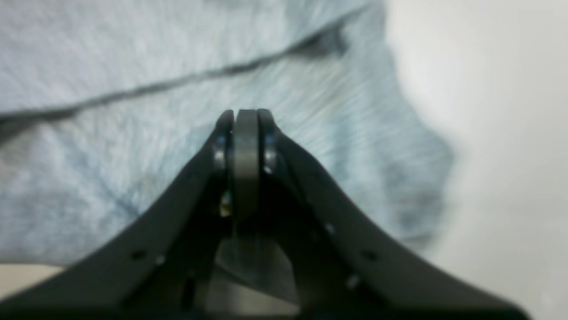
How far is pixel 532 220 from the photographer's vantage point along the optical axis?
0.525 feet

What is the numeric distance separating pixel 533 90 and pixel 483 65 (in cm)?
3.1

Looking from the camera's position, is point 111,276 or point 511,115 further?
point 511,115

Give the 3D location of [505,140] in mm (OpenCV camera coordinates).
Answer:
(112, -10, 156)

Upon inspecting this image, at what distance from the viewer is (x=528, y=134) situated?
0.158m

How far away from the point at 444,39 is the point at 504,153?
0.065m

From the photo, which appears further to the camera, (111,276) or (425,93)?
(425,93)

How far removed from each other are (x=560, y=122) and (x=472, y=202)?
0.213 ft

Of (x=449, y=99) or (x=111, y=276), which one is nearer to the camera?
(x=111, y=276)

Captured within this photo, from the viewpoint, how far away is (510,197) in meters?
0.158

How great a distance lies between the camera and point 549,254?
16.2 centimetres

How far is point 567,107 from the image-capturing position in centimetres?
16.0

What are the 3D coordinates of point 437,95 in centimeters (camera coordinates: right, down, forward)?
(7.6, -3.2, 15.0)

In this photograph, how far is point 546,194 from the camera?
0.528 feet

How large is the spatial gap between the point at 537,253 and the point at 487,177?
0.049 meters

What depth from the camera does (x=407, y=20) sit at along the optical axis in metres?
0.148

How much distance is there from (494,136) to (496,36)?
0.167 feet

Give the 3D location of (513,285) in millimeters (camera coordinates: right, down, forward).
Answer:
(118, 64, 160)

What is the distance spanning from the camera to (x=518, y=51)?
156 millimetres

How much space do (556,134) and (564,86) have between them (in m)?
0.026

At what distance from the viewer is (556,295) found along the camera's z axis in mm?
164
